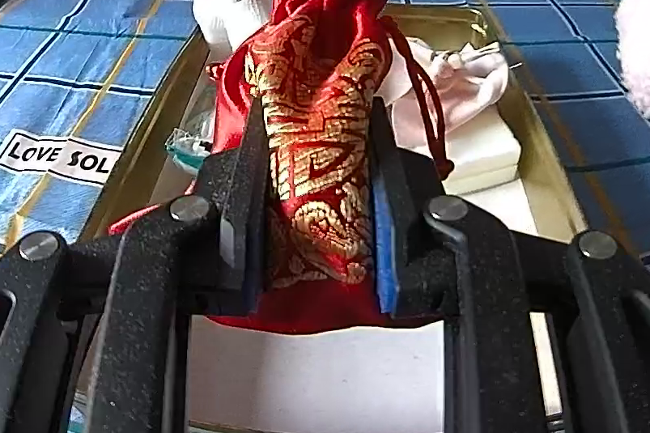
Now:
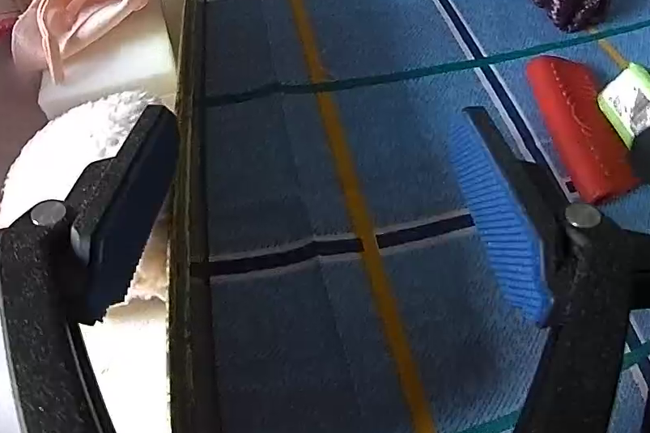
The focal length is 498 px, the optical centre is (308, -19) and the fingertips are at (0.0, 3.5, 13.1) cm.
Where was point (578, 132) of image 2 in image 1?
out of view
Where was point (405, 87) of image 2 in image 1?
[635, 169]
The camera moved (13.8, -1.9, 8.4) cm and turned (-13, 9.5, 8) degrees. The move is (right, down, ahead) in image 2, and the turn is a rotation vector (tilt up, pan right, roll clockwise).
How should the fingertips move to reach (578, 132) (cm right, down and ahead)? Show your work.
In image 1: out of view, so can't triangulate
Depth by eye ~ 18.3 cm
Right of the camera ~ 11.5 cm
Down from the camera ~ 6.4 cm
Offset = (right, down, depth) - fingertips = (11.5, 6.4, 18.3) - (0.0, 3.5, 13.1) = (11.5, 2.9, 5.2) cm
Between the fingers? no
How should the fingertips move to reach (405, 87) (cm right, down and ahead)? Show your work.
In image 1: (635, 169)
Lens distortion: too large to triangulate
Depth by eye ~ 23.4 cm
Right of the camera ~ 4.7 cm
Down from the camera ~ 5.1 cm
Offset = (right, down, depth) - fingertips = (4.7, 5.1, 23.4) - (0.0, 3.5, 13.1) = (4.7, 1.6, 10.3) cm
Between the fingers? no
